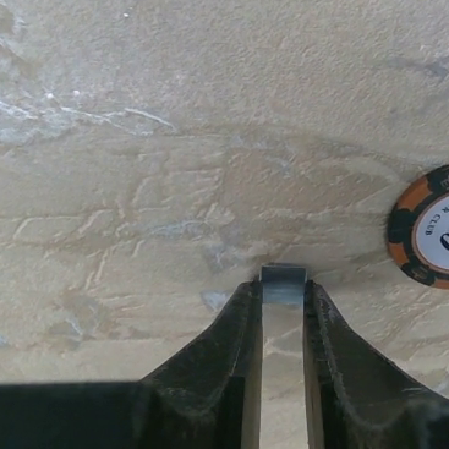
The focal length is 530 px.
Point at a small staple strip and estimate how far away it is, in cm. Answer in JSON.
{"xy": [283, 282], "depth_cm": 14.6}
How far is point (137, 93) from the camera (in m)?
0.118
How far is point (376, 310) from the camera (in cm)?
15.8
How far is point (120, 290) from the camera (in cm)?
15.5
